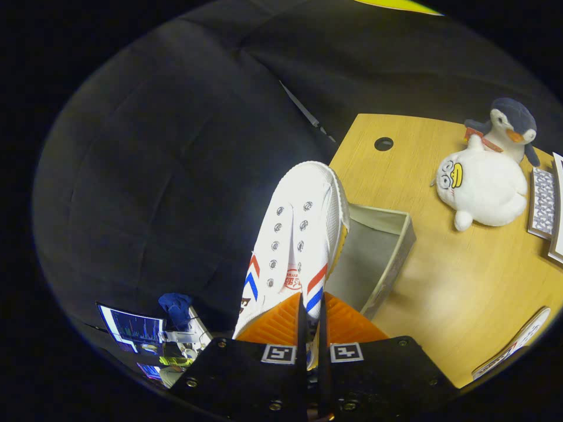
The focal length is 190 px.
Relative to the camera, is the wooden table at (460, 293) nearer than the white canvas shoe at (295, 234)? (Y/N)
N
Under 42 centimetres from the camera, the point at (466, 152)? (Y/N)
Y
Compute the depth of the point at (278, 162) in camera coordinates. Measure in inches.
Roughly 35.6 inches from the viewpoint.
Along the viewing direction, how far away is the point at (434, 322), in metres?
Estimated at 0.217 metres.
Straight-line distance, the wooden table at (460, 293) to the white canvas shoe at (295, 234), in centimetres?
It comes to 35.8 centimetres.
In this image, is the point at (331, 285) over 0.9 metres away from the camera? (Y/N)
N
